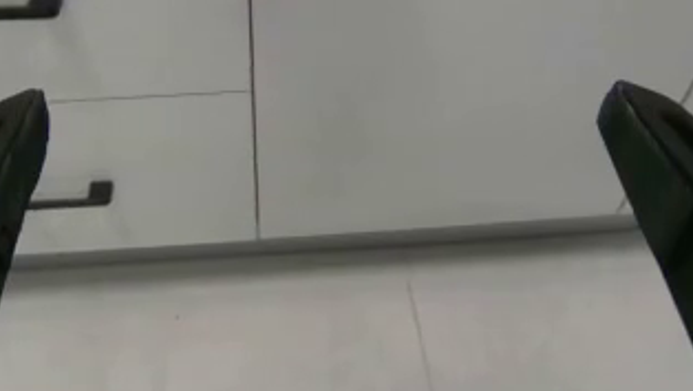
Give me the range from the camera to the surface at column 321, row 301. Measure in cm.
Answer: Estimated at 81.0 cm.
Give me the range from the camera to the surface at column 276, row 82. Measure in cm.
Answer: Estimated at 58.0 cm.
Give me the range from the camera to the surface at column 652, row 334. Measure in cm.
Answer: Estimated at 82.3 cm.
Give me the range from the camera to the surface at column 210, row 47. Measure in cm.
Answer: Estimated at 54.3 cm.
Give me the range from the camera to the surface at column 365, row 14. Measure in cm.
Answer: Estimated at 54.1 cm.
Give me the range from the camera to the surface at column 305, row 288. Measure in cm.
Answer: Estimated at 81.9 cm.
